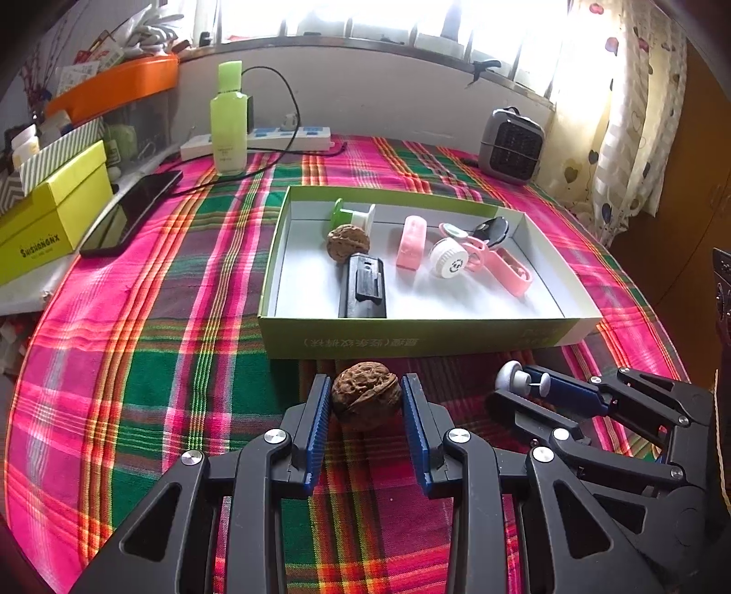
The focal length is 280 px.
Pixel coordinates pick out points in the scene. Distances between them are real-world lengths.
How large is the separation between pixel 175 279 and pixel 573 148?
34.73 inches

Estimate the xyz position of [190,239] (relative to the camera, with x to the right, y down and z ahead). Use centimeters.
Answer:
(-15.9, -6.5, 21.4)

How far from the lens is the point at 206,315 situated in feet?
0.54

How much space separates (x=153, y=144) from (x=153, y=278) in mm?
444

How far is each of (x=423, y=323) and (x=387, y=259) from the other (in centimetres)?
9.6

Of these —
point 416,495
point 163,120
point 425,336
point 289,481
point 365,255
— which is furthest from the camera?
point 163,120

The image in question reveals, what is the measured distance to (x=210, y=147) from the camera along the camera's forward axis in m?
0.35

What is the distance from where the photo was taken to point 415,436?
0.09 meters

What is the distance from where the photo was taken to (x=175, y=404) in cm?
12.3

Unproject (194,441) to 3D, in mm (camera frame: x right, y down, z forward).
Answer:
(-87, 67, 113)

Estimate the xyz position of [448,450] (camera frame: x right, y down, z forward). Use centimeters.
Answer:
(2.5, 4.2, 7.4)

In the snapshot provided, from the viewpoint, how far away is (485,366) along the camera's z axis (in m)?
0.17

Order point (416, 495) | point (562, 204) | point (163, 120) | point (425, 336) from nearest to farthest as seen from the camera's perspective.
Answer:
1. point (416, 495)
2. point (425, 336)
3. point (163, 120)
4. point (562, 204)

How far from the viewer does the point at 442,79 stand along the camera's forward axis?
46.2cm

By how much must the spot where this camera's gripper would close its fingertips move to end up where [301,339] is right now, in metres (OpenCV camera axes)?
(-0.031, -0.021, 0.006)

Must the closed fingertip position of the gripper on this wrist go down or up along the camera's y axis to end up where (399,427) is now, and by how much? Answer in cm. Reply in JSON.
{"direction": "down", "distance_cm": 2.5}

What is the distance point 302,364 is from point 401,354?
0.184ft

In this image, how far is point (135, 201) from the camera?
231 mm

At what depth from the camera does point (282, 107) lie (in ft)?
1.54

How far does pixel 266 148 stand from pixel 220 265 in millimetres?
281

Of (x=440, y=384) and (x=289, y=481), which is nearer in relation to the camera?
(x=289, y=481)

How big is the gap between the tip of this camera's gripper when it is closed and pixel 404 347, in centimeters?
3.3

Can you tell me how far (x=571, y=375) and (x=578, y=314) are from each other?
0.06 metres

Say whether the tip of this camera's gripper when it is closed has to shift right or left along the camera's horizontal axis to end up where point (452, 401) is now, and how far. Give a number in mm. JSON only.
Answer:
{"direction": "right", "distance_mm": 50}

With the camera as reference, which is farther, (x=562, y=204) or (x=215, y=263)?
(x=562, y=204)

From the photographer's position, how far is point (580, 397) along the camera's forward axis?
11.2cm

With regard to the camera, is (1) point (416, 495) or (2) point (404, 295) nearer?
(1) point (416, 495)
